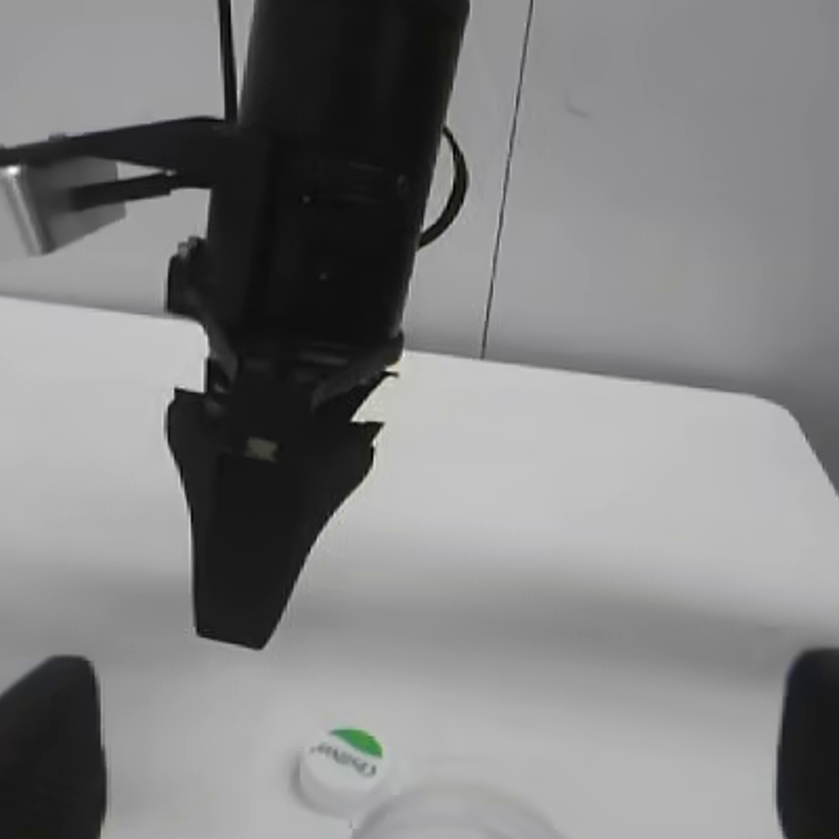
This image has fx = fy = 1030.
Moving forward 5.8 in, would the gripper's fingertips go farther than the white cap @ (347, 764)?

No

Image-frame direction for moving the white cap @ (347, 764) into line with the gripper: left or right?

right

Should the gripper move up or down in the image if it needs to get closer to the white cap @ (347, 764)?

down

